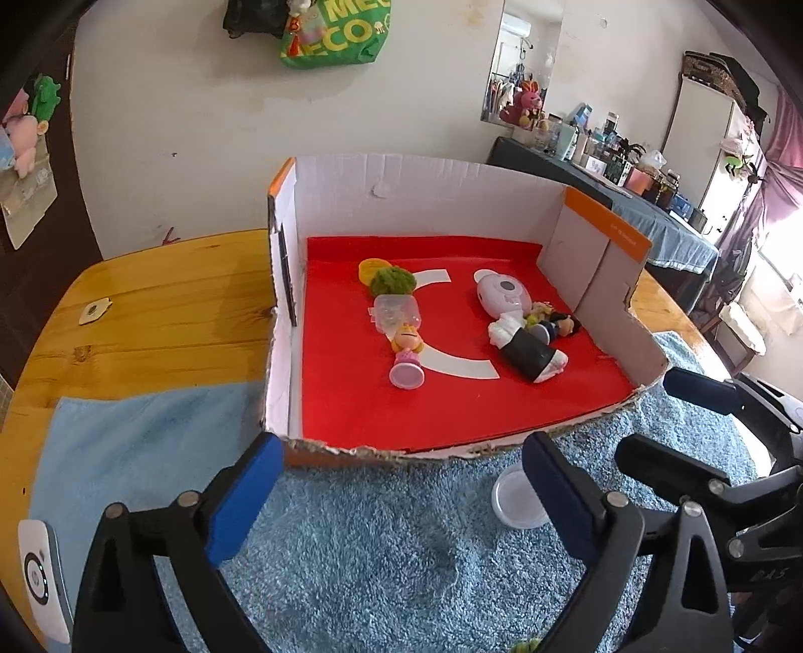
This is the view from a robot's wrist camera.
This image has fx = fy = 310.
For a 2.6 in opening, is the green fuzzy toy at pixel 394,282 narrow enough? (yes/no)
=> yes
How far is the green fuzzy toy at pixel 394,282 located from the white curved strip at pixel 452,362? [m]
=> ~0.078 m
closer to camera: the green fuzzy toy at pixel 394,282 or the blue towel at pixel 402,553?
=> the blue towel
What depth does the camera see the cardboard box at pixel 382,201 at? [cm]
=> ~25.8 cm
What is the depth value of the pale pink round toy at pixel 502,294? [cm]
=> ~24.8 cm
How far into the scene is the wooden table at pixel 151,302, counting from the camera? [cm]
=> ~23.9 cm
